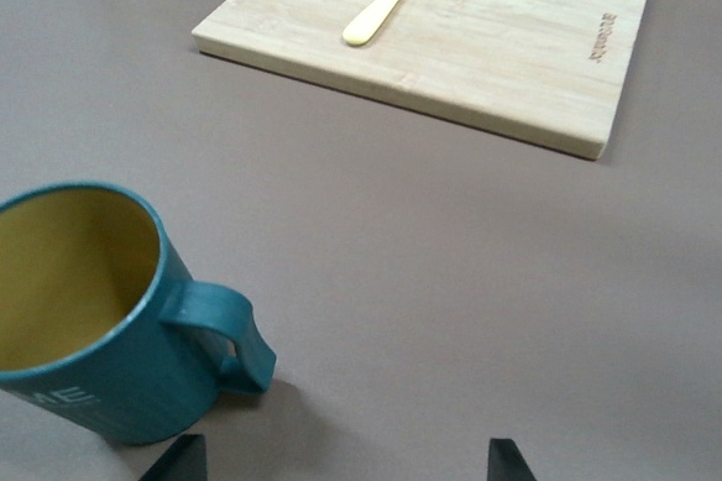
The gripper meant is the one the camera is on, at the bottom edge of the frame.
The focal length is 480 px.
Input: Could you work out how far sideways the hand needs to shift to line up with the cup @ (79,317)?
Output: Looks like 13.3 cm left.
Input: Project the fingertip-to-cup @ (79,317) vector onto the approach axis: how long is it?
Output: Looks like 6.8 cm.
Input: in gripper-cam coordinates, is the cup @ (79,317) an up move or a down move?
Output: Up, in the camera frame.
